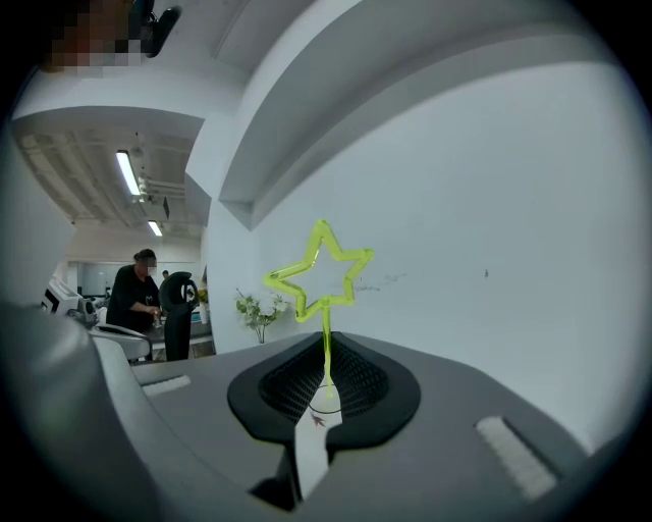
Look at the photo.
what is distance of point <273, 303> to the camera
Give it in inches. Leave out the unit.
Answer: 13.6
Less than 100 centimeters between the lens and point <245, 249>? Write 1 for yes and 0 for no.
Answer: 1
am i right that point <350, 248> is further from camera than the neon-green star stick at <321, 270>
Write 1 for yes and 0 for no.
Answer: 0
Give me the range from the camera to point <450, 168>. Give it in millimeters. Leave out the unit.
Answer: 157
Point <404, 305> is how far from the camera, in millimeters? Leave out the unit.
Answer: 205
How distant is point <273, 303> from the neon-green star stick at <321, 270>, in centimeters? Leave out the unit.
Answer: 14.0
